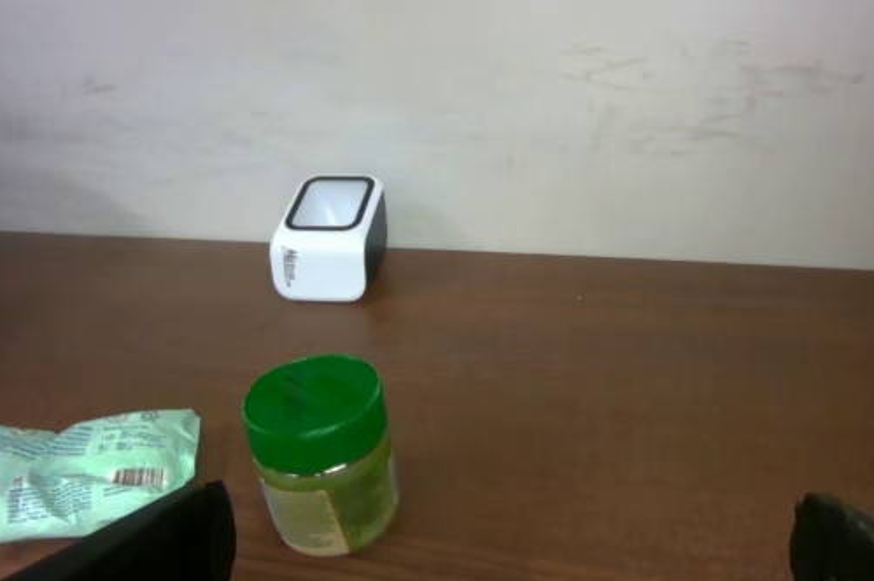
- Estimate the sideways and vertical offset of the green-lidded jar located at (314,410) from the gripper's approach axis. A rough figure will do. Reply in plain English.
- Shift 8 cm to the left and 8 cm down.
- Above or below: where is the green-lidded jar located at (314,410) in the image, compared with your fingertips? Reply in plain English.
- In the image, the green-lidded jar located at (314,410) is above the fingertips.
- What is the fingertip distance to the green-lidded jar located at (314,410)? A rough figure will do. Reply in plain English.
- approx 19 cm
